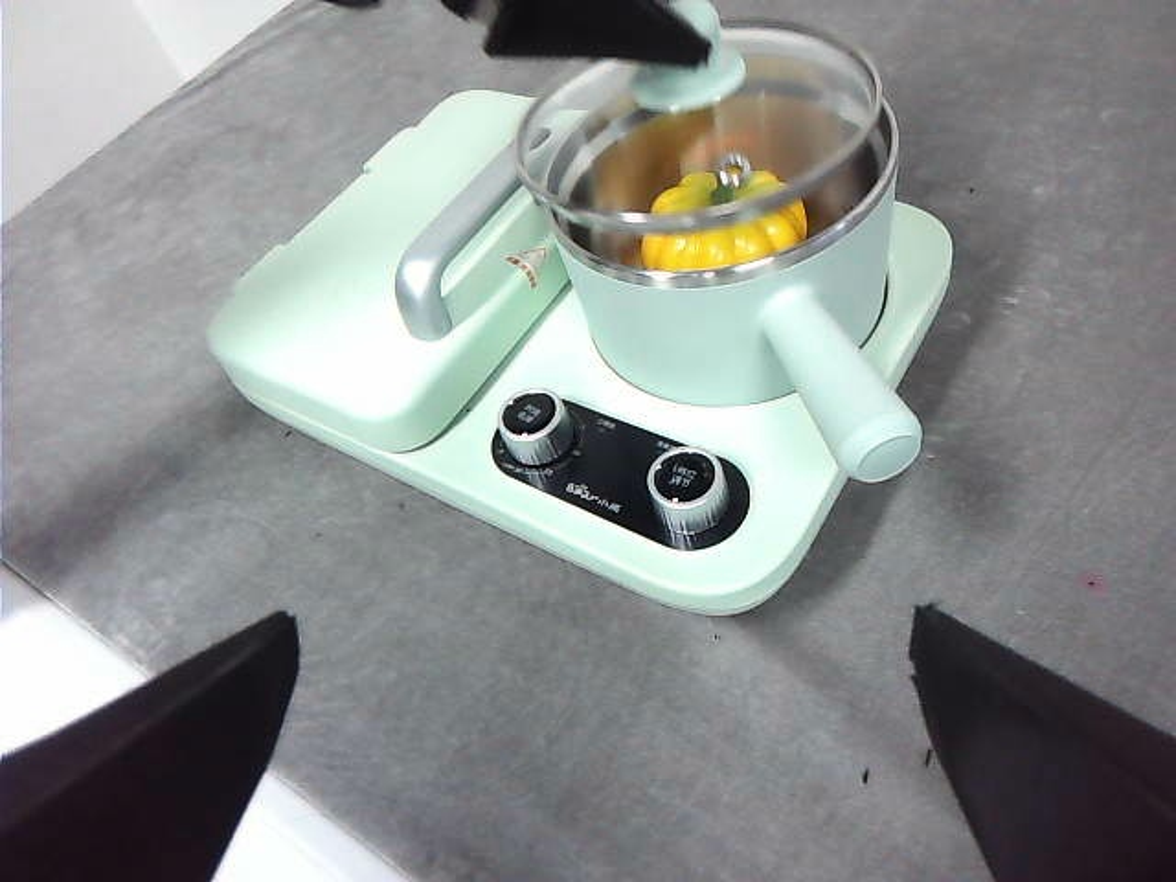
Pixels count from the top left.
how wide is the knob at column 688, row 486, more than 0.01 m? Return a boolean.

true

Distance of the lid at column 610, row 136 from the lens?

41.2 cm

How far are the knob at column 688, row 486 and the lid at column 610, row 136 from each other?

18.3 cm

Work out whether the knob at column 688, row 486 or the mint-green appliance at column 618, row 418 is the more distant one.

the mint-green appliance

